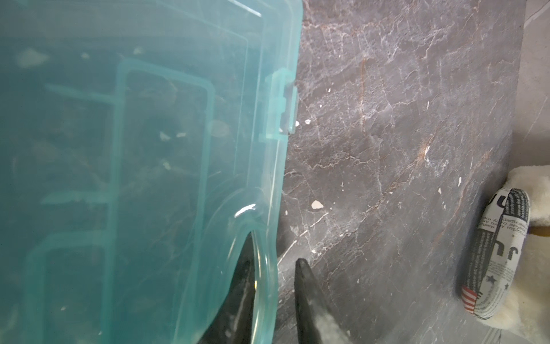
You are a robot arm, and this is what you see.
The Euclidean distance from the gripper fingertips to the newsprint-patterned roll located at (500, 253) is 29.5 centimeters.
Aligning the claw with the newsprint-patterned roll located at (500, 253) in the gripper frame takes 26.2 centimeters right and 9.7 centimeters down.
